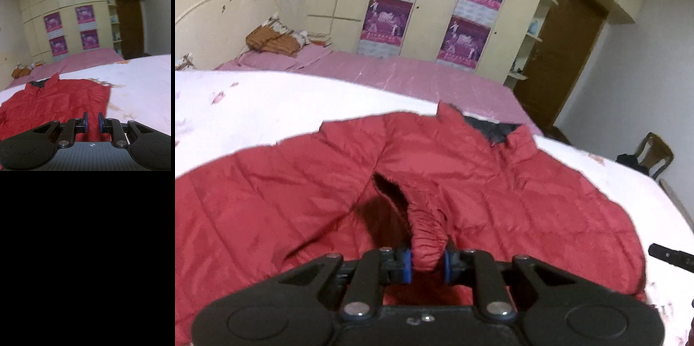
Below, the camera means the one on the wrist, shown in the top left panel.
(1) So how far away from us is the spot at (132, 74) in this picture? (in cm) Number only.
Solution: 34.9
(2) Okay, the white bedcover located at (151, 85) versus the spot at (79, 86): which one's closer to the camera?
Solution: white bedcover located at (151, 85)
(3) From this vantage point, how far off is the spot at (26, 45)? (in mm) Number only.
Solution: 1969
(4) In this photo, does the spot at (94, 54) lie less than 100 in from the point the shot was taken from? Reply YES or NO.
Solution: YES
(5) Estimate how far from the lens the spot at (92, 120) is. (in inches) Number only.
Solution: 8.6
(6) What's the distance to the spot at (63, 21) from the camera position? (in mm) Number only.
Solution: 1871
